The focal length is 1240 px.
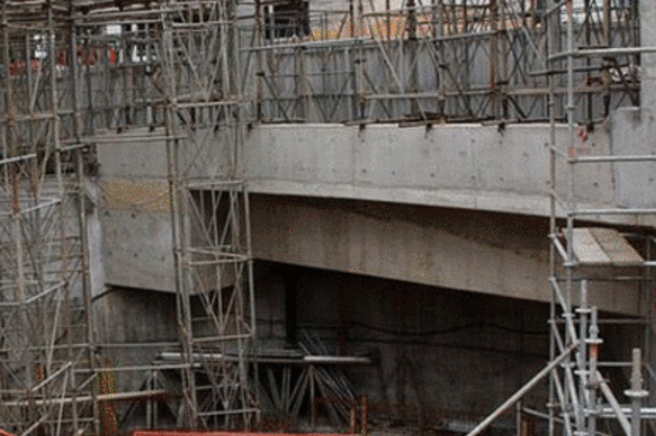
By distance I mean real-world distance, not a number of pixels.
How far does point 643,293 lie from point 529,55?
7.01 meters

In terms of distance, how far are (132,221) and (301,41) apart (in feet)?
17.3

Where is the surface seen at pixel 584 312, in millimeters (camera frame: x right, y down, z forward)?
(1970, 736, 9872)

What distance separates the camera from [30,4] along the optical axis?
1989 cm

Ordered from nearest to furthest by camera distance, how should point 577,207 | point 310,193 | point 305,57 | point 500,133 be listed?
point 577,207 → point 500,133 → point 310,193 → point 305,57

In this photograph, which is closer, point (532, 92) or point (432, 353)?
point (532, 92)

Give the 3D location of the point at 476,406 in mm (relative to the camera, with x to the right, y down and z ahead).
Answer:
(2839, 3631, 24121)

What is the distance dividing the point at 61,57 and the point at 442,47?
1217cm

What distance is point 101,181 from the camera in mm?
22775

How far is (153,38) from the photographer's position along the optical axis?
25.1 meters

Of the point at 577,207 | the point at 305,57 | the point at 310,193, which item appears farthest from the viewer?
the point at 305,57

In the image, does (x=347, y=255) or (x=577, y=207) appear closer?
(x=577, y=207)

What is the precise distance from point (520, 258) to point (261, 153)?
16.2 ft

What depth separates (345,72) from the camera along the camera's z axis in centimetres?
2373

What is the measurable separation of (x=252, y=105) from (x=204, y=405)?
549 centimetres

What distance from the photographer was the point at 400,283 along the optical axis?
80.4 ft

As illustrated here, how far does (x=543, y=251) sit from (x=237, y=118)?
6.14m

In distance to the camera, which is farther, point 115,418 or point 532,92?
point 115,418

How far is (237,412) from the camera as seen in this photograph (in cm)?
2100

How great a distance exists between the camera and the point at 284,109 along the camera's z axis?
964 inches

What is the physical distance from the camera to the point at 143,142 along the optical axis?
22103 millimetres

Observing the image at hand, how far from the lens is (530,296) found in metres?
18.0

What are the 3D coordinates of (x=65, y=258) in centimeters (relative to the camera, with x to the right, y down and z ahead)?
(-422, 64, 1978)
